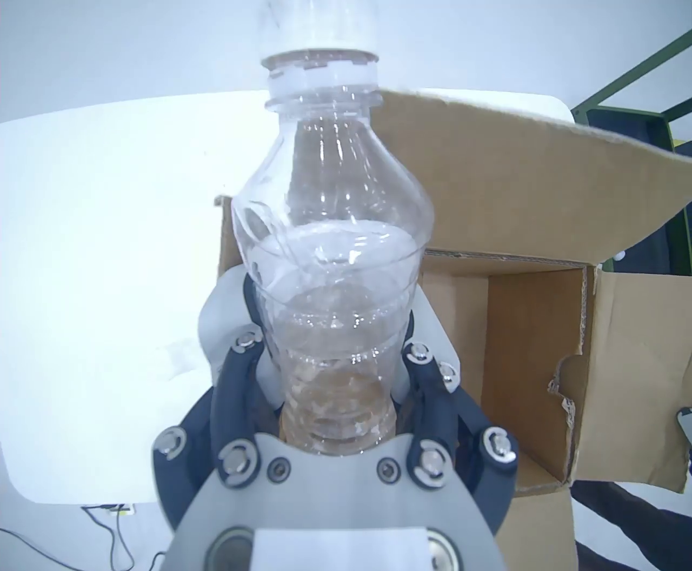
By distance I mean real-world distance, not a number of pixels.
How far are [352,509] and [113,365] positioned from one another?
0.447 metres

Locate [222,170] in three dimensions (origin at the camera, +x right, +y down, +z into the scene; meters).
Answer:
(-0.165, -0.170, 0.367)

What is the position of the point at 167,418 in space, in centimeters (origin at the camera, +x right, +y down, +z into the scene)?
(-24.3, 18.8, 35.9)

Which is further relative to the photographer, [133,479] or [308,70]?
[133,479]

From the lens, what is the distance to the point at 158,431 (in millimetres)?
358

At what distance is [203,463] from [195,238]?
14.06 inches

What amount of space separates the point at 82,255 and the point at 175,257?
0.441 feet

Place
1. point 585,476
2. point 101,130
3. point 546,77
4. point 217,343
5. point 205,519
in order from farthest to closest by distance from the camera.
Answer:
1. point 546,77
2. point 101,130
3. point 585,476
4. point 217,343
5. point 205,519

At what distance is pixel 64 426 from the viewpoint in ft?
1.122

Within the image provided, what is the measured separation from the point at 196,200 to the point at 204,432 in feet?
1.220

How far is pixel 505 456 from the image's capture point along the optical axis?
0.067m

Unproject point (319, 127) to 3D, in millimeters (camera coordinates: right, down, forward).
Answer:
(-5, -45, 71)

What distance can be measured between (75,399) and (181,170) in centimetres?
36.4

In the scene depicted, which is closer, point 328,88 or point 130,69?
point 328,88

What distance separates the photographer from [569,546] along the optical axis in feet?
0.714

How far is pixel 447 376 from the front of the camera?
8.6cm

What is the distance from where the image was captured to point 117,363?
352 millimetres

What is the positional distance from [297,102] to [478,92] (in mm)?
496

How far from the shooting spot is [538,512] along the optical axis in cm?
22.7

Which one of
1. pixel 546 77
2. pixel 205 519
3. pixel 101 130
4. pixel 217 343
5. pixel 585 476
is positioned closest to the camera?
pixel 205 519

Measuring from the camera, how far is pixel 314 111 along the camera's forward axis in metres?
0.069

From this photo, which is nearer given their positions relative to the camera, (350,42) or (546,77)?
(350,42)

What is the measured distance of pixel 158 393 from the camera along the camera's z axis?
1.174 ft
